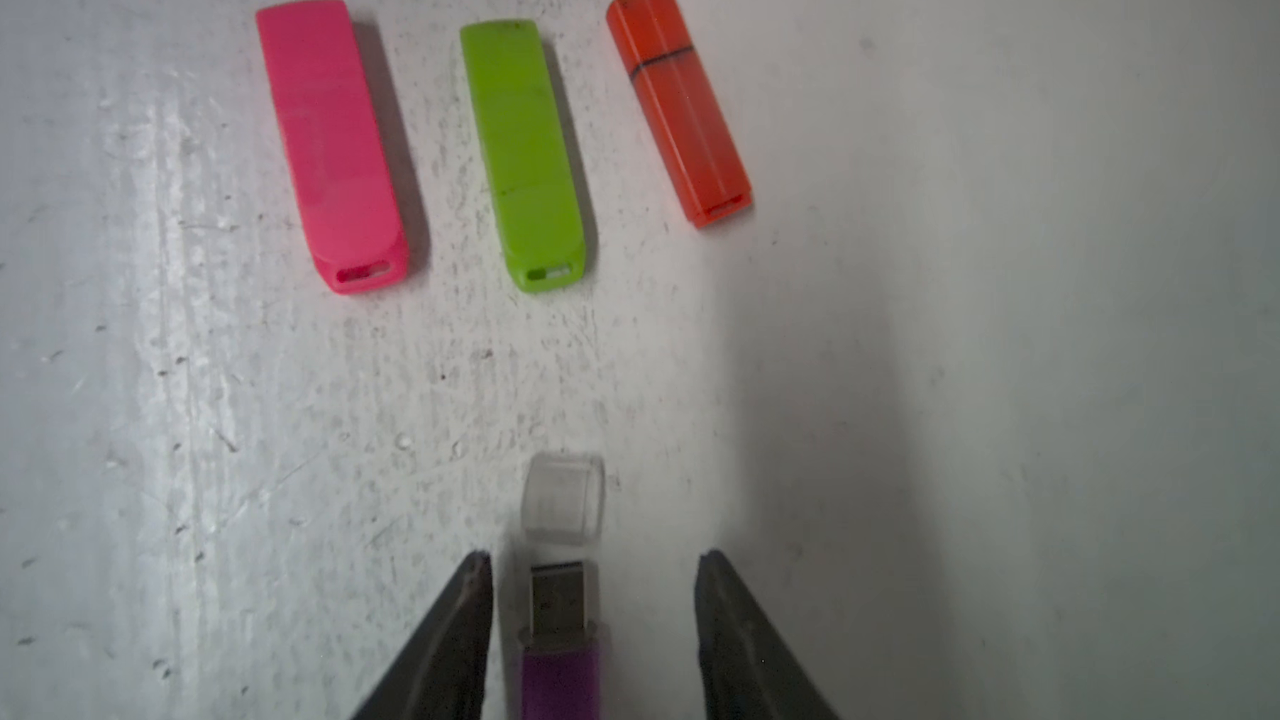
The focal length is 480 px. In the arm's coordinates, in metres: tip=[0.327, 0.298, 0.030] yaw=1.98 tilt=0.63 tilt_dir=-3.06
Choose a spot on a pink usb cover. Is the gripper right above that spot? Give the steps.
Pink usb cover: pixel (340, 177)
Where the gripper would land: (581, 550)
Gap right in the picture ≈ -0.053 m
Gap up in the picture ≈ 0.074 m
Picture right, in the arm's axes = (cos(yaw), sin(yaw)) = (cos(1.98), sin(1.98)) = (-0.398, 0.917)
Picture up, in the arm's axes = (-sin(yaw), cos(yaw)) = (-0.917, -0.398)
Move = gap right × picture right + gap up × picture up = -0.053 × (-0.398, 0.917) + 0.074 × (-0.917, -0.398) = (-0.047, -0.078) m
New position = tip + move = (0.327, 0.298) + (-0.047, -0.078) = (0.280, 0.220) m
Length of the move = √((-0.047)² + (-0.078)²) = 0.091 m
Lined up (within 0.02 m)? 0.091 ≥ 0.02, so no
